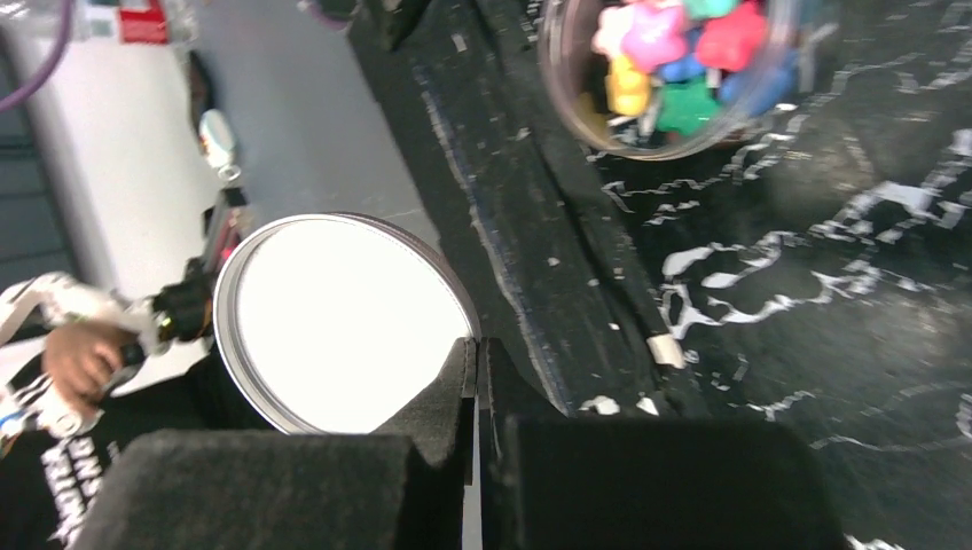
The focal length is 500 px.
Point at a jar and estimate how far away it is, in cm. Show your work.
Position in the image: (690, 108)
Endpoints: (545, 80), (823, 80)
Span in the image = 823 - 545 = 278 px
True span ≈ 10.0 cm
Distance = focal length · true span / span in the image = 500 · 10.0 / 278 = 18.0 cm
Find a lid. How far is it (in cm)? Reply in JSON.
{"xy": [342, 306], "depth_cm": 15.1}
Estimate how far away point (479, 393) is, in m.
0.100
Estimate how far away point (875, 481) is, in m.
0.196
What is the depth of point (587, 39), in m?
0.199
